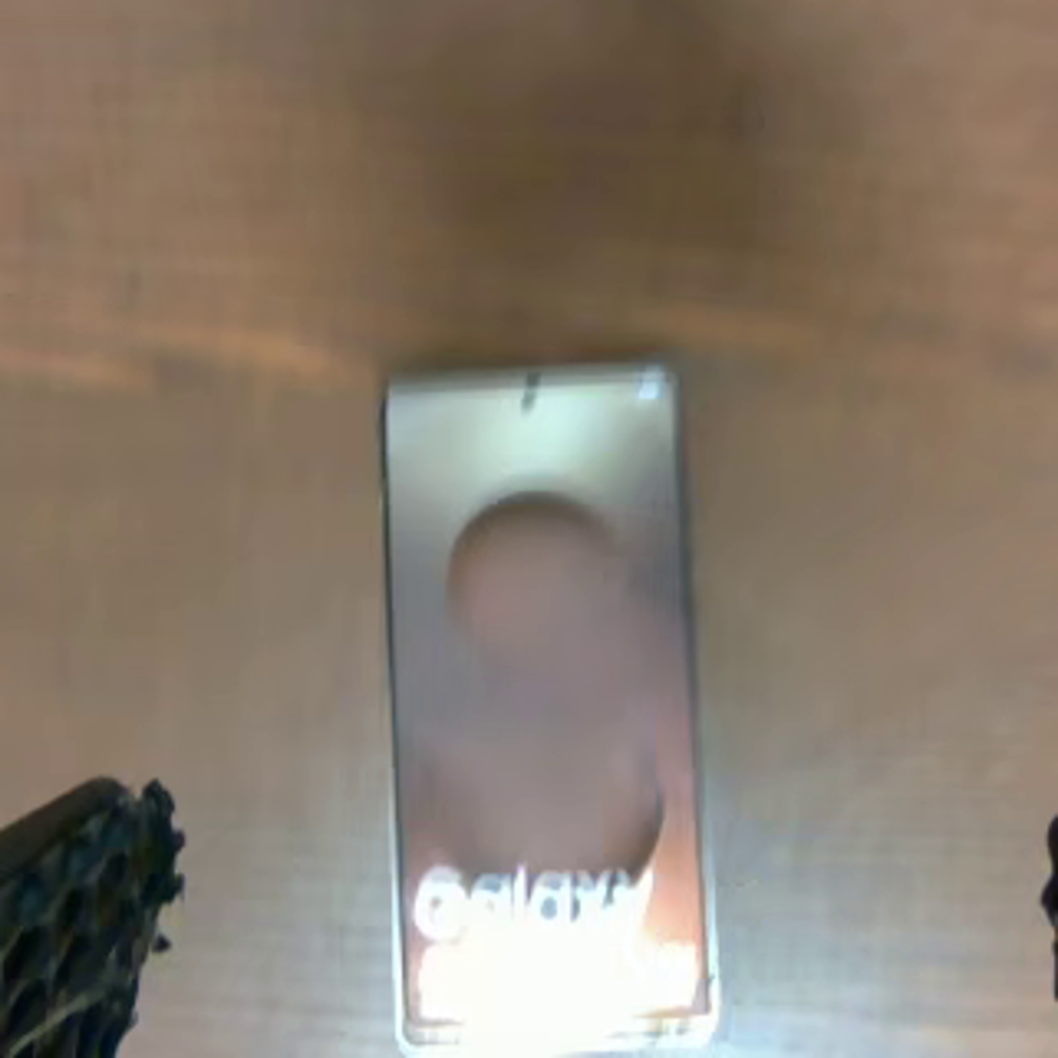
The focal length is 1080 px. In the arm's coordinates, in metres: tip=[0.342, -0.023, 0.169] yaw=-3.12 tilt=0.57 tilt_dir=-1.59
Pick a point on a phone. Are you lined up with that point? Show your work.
Phone: pixel (542, 693)
Spot straight below the gripper: (585, 679)
Error right in the picture ≈ -0.011 m
Error up in the picture ≈ -0.004 m
Picture right, in the arm's axes = (cos(yaw), sin(yaw)) = (cos(-3.12), sin(-3.12)) = (-1.000, -0.022)
Picture up, in the arm's axes = (-sin(yaw), cos(yaw)) = (0.022, -1.000)
Move = error right * picture right + error up * picture up = -0.011 * (-1.000, -0.022) + (-0.004) * (0.022, -1.000) = (0.011, 0.004) m
Target = tip + move = (0.342, -0.023) + (0.011, 0.004) = (0.353, -0.019) m
Distance to move = sqrt(0.011^2 + 0.004^2) = 0.012 m
Lined up (within 0.02 m)? 0.012 < 0.02, so yes
